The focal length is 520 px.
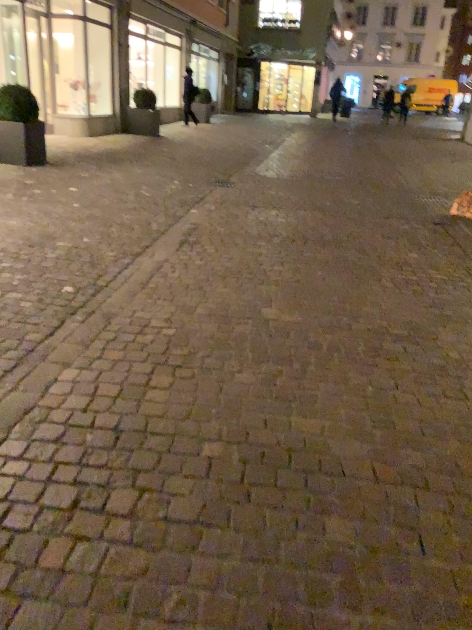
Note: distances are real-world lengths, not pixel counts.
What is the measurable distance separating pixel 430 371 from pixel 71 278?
244 centimetres

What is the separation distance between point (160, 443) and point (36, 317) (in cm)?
142

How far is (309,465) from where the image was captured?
6.33 feet

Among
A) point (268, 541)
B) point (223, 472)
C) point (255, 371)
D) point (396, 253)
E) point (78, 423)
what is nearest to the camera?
point (268, 541)

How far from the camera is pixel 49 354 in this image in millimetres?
2641

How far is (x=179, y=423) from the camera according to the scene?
7.01 feet

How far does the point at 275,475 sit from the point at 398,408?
2.53 feet

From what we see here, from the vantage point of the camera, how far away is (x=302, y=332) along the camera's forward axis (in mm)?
3025

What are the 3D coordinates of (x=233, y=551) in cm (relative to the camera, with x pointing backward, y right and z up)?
(-155, 0, -72)

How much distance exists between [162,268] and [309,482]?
8.06 feet

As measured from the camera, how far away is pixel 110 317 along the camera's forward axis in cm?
309

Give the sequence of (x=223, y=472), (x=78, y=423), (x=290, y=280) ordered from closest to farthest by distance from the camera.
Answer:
(x=223, y=472) < (x=78, y=423) < (x=290, y=280)

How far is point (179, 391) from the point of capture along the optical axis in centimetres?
237

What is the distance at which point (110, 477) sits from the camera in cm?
182

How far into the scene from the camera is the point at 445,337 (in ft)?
10.3

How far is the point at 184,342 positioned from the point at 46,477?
45.7 inches

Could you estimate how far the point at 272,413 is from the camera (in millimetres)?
2234

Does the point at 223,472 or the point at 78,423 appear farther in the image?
the point at 78,423

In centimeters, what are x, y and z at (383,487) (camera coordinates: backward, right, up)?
(-185, 53, -64)

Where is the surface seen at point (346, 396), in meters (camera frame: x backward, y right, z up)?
(-2.40, 0.52, -0.41)

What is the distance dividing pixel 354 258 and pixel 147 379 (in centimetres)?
260

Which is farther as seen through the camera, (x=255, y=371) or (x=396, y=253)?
(x=396, y=253)
